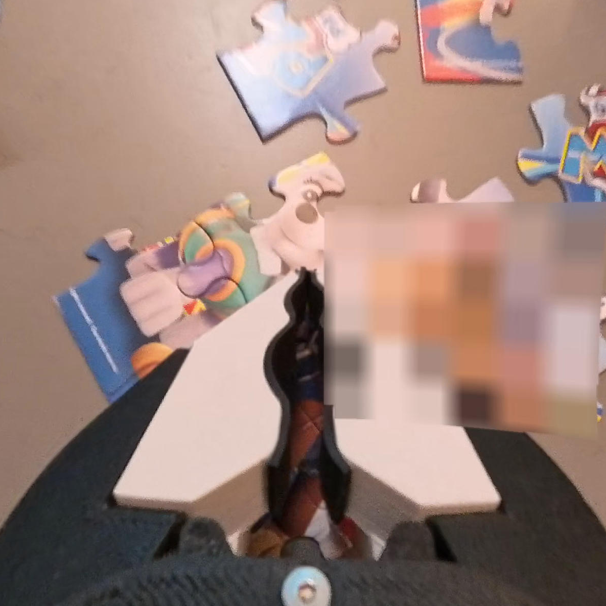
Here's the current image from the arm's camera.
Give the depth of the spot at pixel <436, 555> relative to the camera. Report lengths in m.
0.057
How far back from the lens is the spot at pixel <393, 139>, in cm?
17.1
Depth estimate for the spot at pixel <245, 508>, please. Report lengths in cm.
6.9
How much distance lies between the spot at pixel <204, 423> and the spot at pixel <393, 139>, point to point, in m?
0.142
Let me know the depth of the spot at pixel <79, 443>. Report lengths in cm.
7.3
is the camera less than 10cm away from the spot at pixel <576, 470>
no
